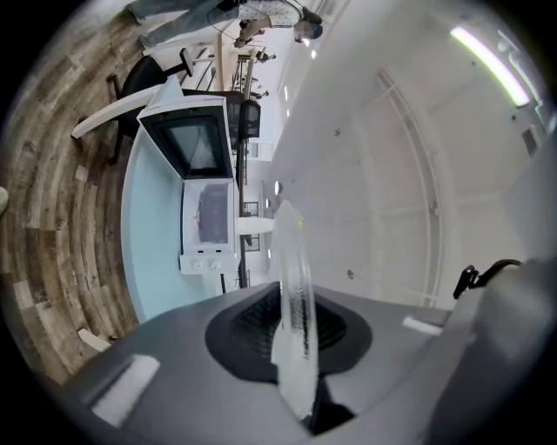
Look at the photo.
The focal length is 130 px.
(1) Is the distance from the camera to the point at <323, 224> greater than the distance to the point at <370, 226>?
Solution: Yes.
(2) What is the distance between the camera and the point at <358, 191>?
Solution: Approx. 279 cm.
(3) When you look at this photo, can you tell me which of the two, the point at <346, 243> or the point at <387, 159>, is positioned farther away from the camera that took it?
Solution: The point at <346, 243>.
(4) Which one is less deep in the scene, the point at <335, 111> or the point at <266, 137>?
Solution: The point at <335, 111>.
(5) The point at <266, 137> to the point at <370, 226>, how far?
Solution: Approx. 537 cm.
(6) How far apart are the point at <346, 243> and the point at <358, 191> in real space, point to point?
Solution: Approx. 134 cm.
